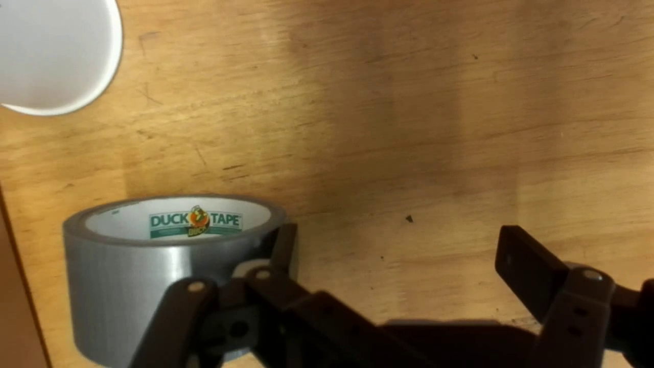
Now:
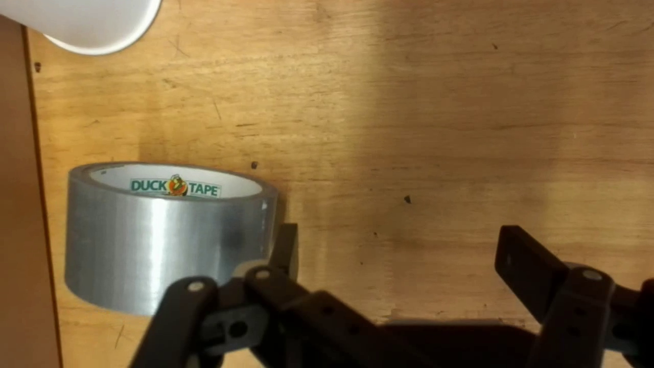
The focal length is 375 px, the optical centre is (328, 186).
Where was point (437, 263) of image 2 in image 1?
[446, 277]
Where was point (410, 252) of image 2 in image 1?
[417, 270]
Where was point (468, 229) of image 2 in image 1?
[471, 239]
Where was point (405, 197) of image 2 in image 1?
[407, 217]
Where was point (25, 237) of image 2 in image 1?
[9, 320]
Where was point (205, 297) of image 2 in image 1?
on the gripper
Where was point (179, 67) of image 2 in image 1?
[153, 116]
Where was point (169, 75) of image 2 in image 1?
[143, 126]
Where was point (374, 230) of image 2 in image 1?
[379, 254]
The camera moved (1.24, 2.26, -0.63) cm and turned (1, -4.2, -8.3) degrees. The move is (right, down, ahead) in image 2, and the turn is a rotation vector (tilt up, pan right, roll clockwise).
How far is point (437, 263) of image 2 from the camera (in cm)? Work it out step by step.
In image 1: (446, 277)
Lens distortion: small
With the camera's turn undone = (446, 277) rotated by (-1, 4.2, 8.3) degrees = (462, 305)
Shift in y = 305 - 263 = 42 px
Pixels from centre = 305 - 186 = 119 px
Depth = (focal length · move down - pixels from centre · move ahead) / shift = (375 · 2.26 - 119 · (-0.63)) / 42 = (847.5 - (-74.97)) / 42 = 922.47 / 42 = 22.0 cm
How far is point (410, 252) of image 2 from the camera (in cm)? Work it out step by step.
In image 1: (417, 270)
Lens distortion: small
With the camera's turn undone = (417, 270) rotated by (-1, 4.2, 8.3) degrees = (433, 293)
Shift in y = 293 - 252 = 41 px
Pixels from centre = 293 - 186 = 107 px
Depth = (focal length · move down - pixels from centre · move ahead) / shift = (375 · 2.26 - 107 · (-0.63)) / 41 = (847.5 - (-67.41)) / 41 = 914.91 / 41 = 22.3 cm
